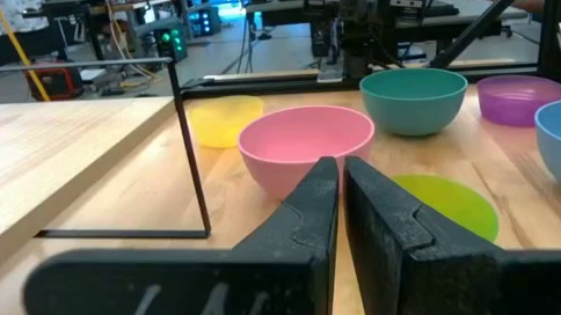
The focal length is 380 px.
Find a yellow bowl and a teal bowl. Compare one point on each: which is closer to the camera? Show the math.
Yellow bowl: pixel (452, 198), depth: about 33.3 cm
Teal bowl: pixel (414, 108), depth: about 47.1 cm
Depths: 33.3 < 47.1
Closer: yellow bowl
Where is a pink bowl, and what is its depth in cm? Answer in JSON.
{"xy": [300, 133], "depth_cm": 47.0}
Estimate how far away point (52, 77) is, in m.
3.658
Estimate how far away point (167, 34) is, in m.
3.705
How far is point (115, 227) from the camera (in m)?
0.395
